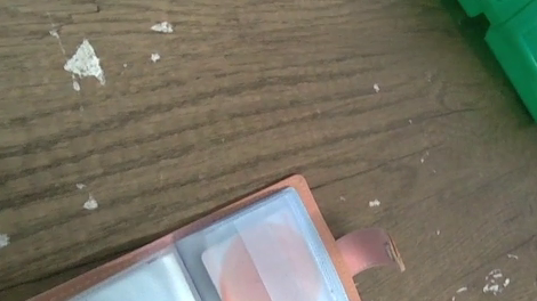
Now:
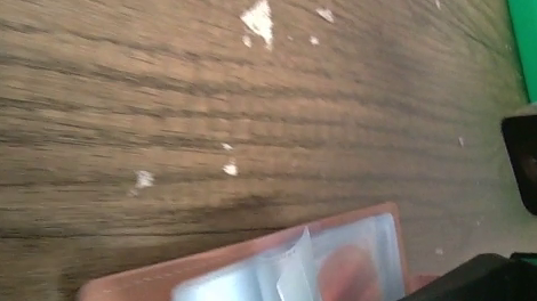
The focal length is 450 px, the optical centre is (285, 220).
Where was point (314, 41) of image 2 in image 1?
[155, 57]
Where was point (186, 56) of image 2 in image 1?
[13, 123]
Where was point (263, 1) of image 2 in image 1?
[84, 43]
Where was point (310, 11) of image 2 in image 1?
[142, 32]
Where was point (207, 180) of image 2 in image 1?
[68, 221]
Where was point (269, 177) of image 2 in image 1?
[135, 197]
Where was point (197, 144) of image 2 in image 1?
[46, 194]
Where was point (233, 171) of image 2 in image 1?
[94, 205]
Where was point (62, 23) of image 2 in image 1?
out of view
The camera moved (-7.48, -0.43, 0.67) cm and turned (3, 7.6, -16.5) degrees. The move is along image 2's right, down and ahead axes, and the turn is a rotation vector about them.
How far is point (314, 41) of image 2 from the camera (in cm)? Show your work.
In image 1: (155, 57)
Lens distortion: small
With the camera's turn undone = (155, 57) rotated by (-3, -7.6, 16.5) degrees = (142, 38)
Shift in x = 142 - 314 = -172 px
Pixels from centre = 142 - 285 = -143 px
Depth = (focal length · move right - pixels from centre · move ahead) / shift = (450 · (-7.48) - (-143) · 0.67) / (-172) = (-3366 - (-95.81)) / (-172) = -3270.19 / (-172) = 19.0 cm
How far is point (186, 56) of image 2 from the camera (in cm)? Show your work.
In image 1: (13, 123)
Lens distortion: small
With the camera's turn undone = (13, 123) rotated by (-3, -7.6, 16.5) degrees = (-30, 52)
Shift in x = -30 - 186 = -216 px
Pixels from centre = -30 - 285 = -315 px
Depth = (focal length · move right - pixels from centre · move ahead) / shift = (450 · (-7.48) - (-315) · 0.67) / (-216) = (-3366 - (-211.05)) / (-216) = -3154.95 / (-216) = 14.6 cm
